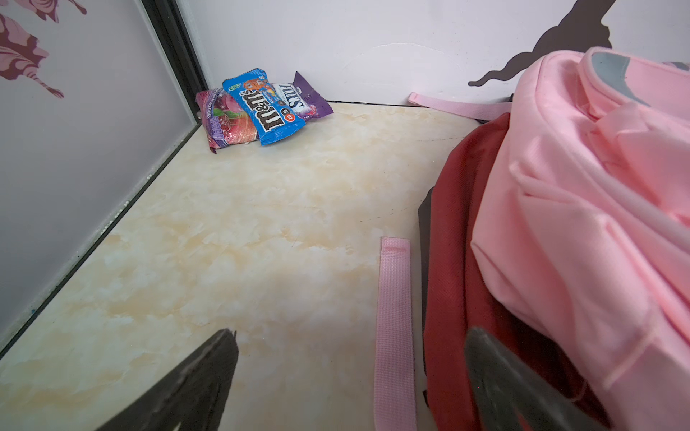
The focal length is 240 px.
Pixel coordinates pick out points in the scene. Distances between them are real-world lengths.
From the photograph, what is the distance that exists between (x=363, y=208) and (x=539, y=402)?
196mm

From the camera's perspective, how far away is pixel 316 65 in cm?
40.1

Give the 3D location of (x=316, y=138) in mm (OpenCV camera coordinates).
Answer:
(-40, -93, 334)

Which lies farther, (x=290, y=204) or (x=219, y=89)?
(x=219, y=89)

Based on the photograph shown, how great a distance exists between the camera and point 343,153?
0.311m

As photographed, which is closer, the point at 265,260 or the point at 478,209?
the point at 478,209

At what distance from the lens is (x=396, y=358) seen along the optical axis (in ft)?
0.526

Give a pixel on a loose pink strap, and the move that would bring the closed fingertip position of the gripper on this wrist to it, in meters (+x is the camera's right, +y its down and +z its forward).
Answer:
[394, 328], offset (0.034, 0.029, 0.077)

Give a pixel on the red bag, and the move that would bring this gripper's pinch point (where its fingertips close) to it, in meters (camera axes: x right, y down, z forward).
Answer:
(460, 262), offset (0.070, -0.021, 0.053)

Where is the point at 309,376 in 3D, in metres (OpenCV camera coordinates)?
(-0.023, 0.100, 0.154)

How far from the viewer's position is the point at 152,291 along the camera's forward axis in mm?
190

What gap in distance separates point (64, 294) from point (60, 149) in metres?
0.146

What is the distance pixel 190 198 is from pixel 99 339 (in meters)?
0.132

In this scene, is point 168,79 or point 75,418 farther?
point 168,79

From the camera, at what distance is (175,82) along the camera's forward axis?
1.260 ft

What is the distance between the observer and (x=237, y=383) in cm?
15.1

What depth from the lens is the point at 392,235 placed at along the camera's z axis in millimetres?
227

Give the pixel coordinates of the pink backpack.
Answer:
(597, 224)

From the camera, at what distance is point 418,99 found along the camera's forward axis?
405 mm

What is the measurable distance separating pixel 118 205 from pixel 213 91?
0.181 m
